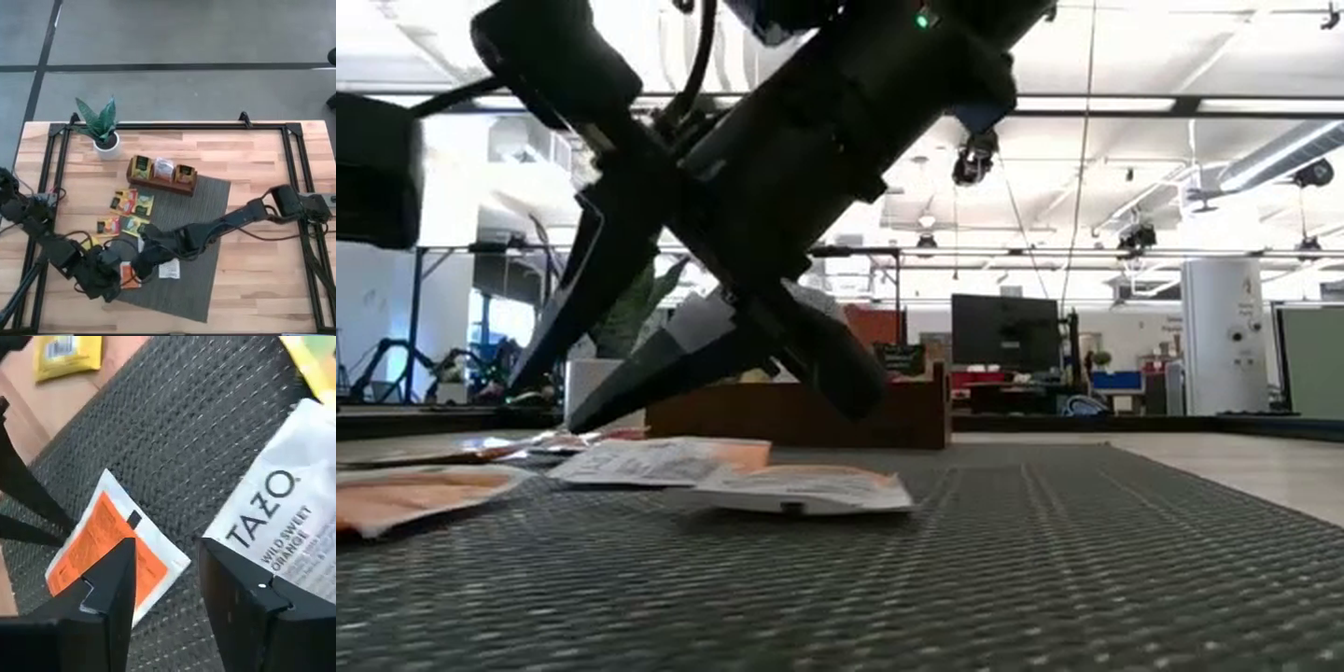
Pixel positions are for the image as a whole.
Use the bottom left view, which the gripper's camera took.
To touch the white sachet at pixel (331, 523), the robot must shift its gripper two inches to the right, one inch up and zero inches back.
